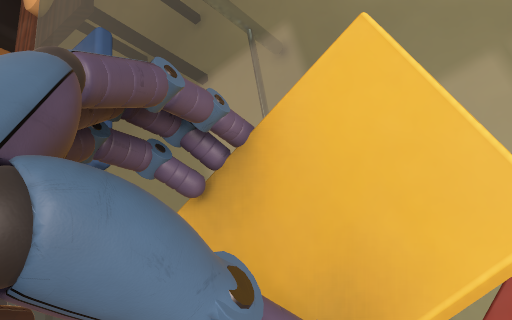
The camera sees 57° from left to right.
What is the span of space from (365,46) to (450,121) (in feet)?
0.16

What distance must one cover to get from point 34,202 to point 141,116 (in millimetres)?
123

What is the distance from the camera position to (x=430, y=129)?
15.8 centimetres

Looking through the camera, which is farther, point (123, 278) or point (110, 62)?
point (110, 62)

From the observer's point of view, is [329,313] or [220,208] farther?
[220,208]

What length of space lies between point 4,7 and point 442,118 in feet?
10.65

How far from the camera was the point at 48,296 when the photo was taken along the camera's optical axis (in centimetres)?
8.4

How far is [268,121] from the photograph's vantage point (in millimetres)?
211

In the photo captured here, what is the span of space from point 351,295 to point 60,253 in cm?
11.0

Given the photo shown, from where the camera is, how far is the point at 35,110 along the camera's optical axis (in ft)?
0.33

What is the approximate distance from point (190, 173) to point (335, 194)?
76 millimetres

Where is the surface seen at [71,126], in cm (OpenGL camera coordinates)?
(-4.4, 0.8, -11.1)

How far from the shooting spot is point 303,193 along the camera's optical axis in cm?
18.8

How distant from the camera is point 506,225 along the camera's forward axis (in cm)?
13.5

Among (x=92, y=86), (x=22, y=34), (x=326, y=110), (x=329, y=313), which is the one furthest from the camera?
(x=22, y=34)

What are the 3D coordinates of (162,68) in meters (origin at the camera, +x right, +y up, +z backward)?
(-0.035, 0.035, -0.178)

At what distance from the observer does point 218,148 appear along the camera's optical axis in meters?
0.22

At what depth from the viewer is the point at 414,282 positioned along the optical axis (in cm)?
14.9

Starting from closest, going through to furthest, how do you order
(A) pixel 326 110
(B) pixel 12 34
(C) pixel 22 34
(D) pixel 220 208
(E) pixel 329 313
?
(E) pixel 329 313, (A) pixel 326 110, (D) pixel 220 208, (C) pixel 22 34, (B) pixel 12 34

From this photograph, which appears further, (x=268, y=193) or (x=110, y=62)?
(x=268, y=193)

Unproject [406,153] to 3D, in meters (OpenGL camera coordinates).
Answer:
(0.052, 0.002, -0.162)

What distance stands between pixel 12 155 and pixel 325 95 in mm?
131

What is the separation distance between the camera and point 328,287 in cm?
16.9
